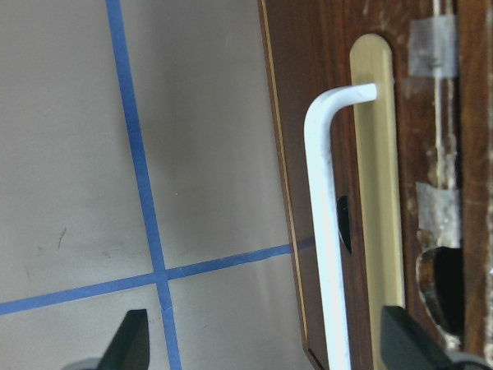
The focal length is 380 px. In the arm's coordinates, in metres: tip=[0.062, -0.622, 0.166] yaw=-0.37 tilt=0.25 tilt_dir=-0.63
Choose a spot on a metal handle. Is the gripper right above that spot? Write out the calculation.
Metal handle: pixel (333, 99)
Going straight down, the gripper lands at: (198, 212)
Offset right in the picture ≈ 0.036 m
Offset up in the picture ≈ 0.089 m
Picture right, in the arm's axes = (cos(yaw), sin(yaw)) = (cos(-0.37), sin(-0.37)) = (0.932, -0.362)
Picture up, in the arm's axes = (-sin(yaw), cos(yaw)) = (0.362, 0.932)
Move = offset right × picture right + offset up × picture up = 0.036 × (0.932, -0.362) + 0.089 × (0.362, 0.932) = (0.066, 0.070) m
Goal = tip + move = (0.062, -0.622) + (0.066, 0.070) = (0.128, -0.552) m
Distance to move = √(0.066² + 0.070²) = 0.096 m
Lined up (within 0.02 m)? 0.096 ≥ 0.02, so no
